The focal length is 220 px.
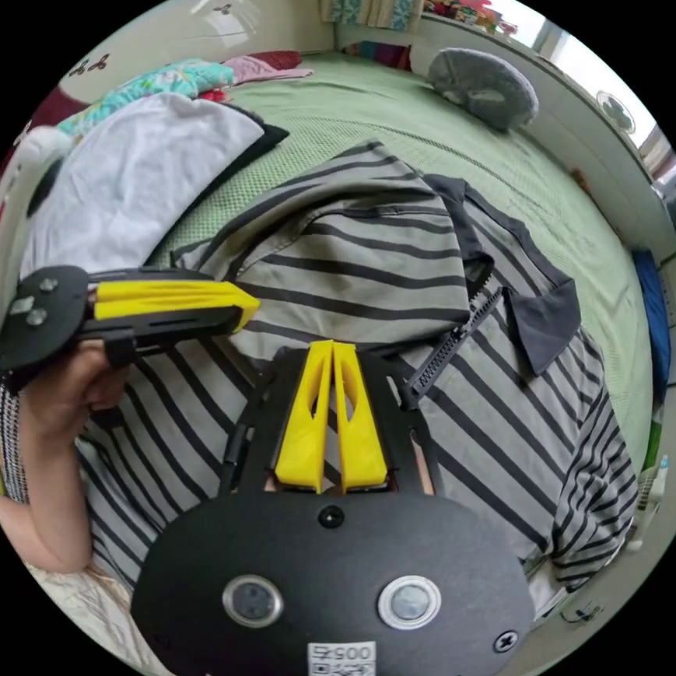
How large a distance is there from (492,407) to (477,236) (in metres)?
0.184

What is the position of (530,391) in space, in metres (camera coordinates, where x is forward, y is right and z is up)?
(0.176, 0.209, -0.054)

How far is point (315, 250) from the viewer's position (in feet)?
0.648

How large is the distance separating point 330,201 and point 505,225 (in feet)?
0.766

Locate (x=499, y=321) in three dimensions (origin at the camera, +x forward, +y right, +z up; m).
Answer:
(0.195, 0.172, 0.020)

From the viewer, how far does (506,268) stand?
218 millimetres

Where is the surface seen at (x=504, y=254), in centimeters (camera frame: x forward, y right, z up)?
(21.9, 21.0, 10.9)

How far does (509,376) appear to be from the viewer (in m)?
0.180

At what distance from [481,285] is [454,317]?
2.43 inches

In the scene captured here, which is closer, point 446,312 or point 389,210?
point 446,312

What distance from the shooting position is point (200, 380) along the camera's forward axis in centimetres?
18.2

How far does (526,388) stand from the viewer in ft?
0.580

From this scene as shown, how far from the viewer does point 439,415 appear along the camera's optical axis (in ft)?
0.562

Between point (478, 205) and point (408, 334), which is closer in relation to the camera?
point (408, 334)

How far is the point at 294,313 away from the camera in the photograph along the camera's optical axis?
19.3cm

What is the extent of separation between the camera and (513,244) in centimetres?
21.7

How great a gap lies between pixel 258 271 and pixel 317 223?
0.073 metres

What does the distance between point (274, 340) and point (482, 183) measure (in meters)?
0.415

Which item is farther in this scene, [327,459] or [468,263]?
[468,263]

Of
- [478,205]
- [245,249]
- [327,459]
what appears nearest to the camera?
[327,459]

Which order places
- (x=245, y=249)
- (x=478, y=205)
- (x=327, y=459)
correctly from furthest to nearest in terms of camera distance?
(x=478, y=205)
(x=245, y=249)
(x=327, y=459)

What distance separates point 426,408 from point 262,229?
224 millimetres

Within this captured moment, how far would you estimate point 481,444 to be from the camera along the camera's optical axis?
162mm
